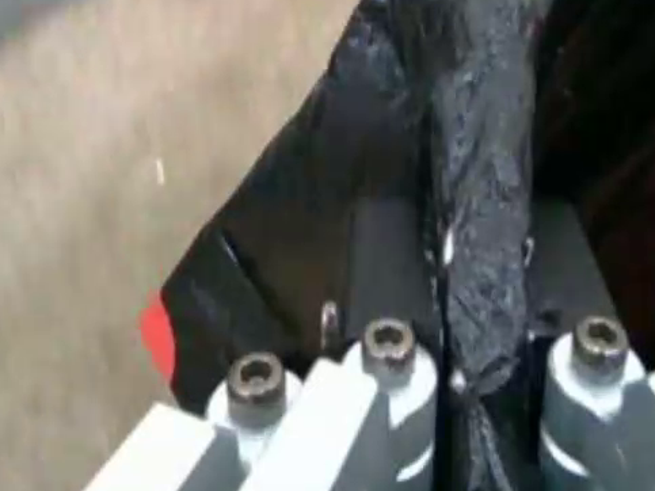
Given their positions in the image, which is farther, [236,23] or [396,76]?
[236,23]

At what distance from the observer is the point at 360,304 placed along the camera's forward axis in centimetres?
10.1

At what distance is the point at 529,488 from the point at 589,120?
0.381ft

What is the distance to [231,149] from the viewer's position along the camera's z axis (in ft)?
1.770

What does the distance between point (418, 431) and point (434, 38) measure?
0.196ft

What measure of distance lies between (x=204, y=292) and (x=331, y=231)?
0.154 feet

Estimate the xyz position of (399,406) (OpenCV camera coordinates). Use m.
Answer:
(0.010, 0.016, 0.090)

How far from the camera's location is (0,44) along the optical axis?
48.7 cm

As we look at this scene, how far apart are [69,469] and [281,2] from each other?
1.206 feet

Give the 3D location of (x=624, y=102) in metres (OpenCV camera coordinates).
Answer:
(0.087, -0.031, 0.183)

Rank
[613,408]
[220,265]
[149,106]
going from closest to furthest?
[613,408]
[220,265]
[149,106]

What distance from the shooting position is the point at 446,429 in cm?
9.5

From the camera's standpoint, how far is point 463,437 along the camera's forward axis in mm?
92

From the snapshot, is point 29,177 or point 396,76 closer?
point 396,76

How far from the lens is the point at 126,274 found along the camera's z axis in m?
0.472

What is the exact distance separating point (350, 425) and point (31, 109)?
495mm

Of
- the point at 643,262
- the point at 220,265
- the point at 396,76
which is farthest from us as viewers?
the point at 643,262

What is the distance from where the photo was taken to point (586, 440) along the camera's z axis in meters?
0.087

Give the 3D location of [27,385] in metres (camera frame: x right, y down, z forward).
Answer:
(-0.181, 0.063, 0.426)

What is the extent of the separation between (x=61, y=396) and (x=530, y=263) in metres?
0.384

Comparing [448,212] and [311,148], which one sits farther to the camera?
[311,148]

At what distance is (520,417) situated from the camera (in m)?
0.093

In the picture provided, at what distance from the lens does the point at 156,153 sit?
521mm
